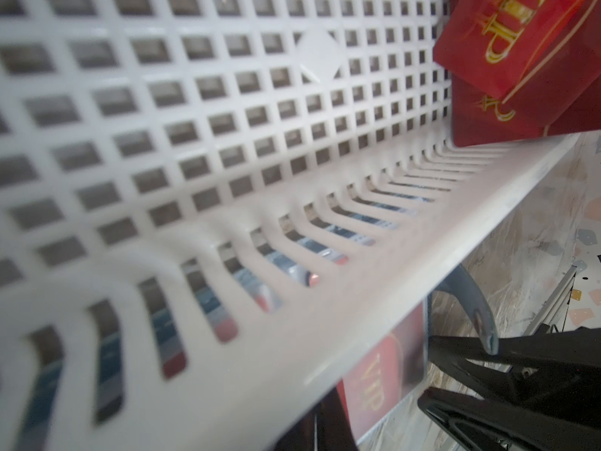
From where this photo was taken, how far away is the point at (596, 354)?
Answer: That's 9.8 cm.
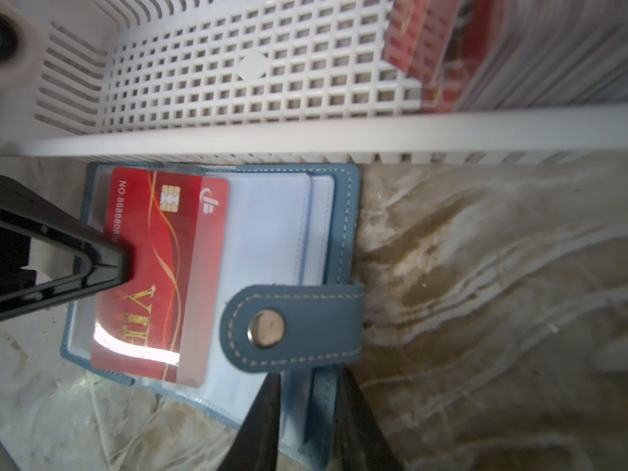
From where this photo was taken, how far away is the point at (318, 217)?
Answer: That's 10.0 cm.
